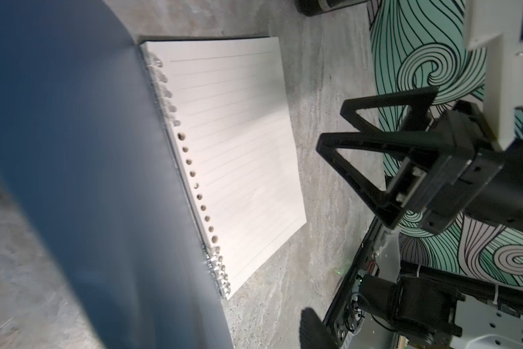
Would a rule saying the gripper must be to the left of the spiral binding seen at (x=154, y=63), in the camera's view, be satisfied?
no
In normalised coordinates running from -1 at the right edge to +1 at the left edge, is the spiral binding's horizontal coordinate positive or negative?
positive
